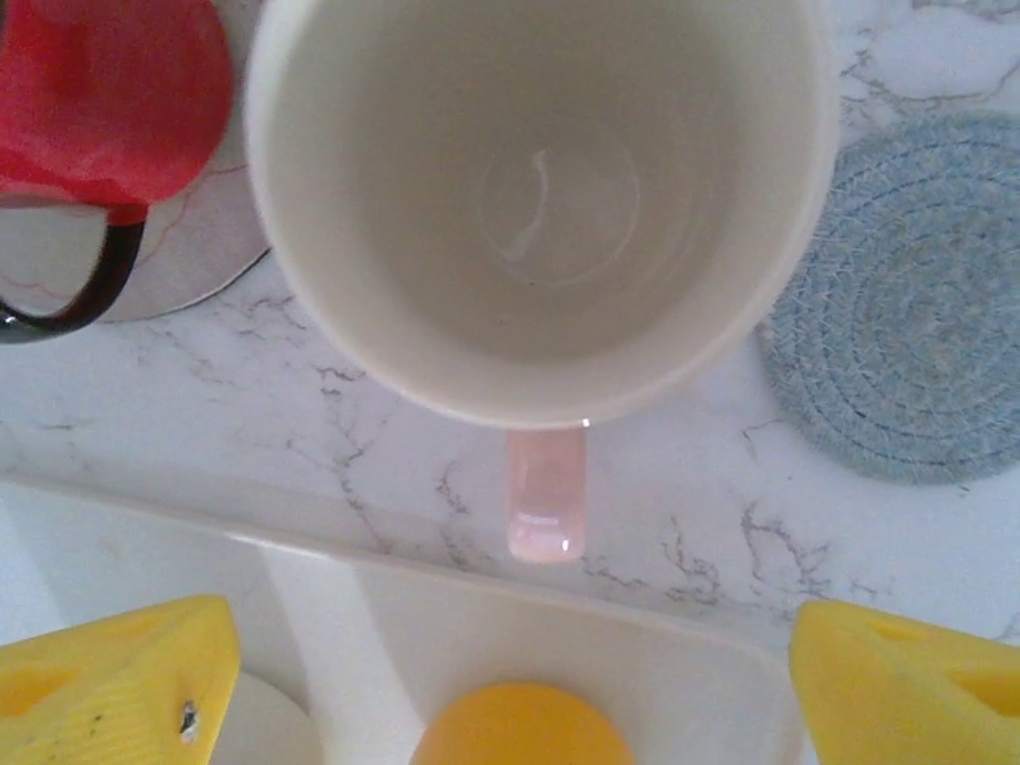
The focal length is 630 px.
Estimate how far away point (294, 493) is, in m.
0.221
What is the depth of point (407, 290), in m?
0.116
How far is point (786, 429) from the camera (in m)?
0.198
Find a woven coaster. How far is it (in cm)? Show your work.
Position in the image: (890, 335)
Edge pixels: (890, 129), (890, 478)
Apparent span = 478 - 129 = 349 px
Physical span ≈ 10.4 cm
Depth = focal length × physical span / apparent span = 630 × 10.4 / 349 = 18.8 cm
